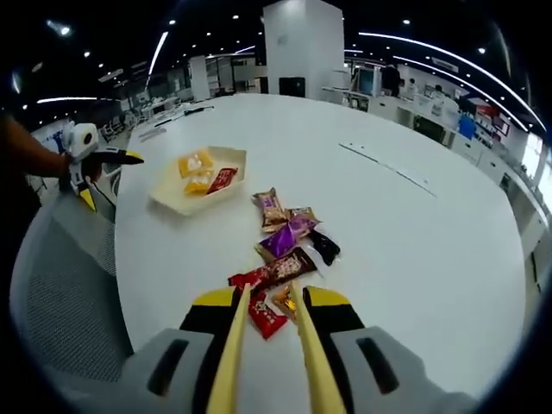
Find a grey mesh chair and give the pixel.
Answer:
(60, 293)

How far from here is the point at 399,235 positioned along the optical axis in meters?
0.225

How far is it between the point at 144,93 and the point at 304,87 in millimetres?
5405

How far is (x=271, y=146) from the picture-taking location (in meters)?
0.464

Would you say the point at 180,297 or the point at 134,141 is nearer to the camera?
the point at 180,297

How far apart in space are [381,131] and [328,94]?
104.72 inches

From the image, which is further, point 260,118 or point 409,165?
point 260,118

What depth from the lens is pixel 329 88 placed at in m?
2.123

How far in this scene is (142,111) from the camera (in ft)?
12.158

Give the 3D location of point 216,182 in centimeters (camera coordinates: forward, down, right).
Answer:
(31.3, -4.8, -10.1)

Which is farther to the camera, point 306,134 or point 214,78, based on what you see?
point 214,78

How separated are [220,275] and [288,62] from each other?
3.333 m

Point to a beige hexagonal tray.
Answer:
[168, 200]

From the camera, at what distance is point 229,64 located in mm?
4681

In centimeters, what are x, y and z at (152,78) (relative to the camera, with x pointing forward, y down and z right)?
(383.3, -439.3, -404.4)

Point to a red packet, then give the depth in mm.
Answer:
(265,317), 152 mm

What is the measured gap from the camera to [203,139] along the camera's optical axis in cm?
55.7

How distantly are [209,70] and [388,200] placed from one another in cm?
693.8

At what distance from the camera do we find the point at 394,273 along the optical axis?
0.595ft

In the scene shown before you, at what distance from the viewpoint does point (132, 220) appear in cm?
27.7
